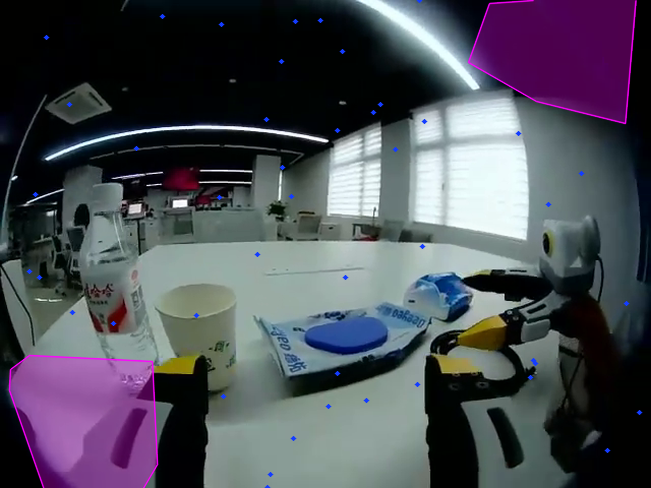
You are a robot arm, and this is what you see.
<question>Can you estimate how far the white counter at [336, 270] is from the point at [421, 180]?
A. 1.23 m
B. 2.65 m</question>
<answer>B</answer>
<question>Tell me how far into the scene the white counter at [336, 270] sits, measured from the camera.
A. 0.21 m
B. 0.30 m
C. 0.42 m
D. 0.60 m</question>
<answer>D</answer>
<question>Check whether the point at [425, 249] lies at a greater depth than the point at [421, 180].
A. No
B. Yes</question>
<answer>A</answer>
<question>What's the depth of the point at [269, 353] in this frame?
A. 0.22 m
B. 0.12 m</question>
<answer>A</answer>
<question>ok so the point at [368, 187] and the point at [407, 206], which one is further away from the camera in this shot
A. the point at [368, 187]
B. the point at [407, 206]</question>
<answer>A</answer>
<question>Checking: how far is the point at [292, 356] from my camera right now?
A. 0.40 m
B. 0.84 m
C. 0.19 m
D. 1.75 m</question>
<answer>C</answer>
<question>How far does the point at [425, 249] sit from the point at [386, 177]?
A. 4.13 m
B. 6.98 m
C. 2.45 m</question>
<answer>C</answer>
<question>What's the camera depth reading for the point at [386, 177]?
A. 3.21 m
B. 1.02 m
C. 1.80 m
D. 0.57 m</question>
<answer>A</answer>
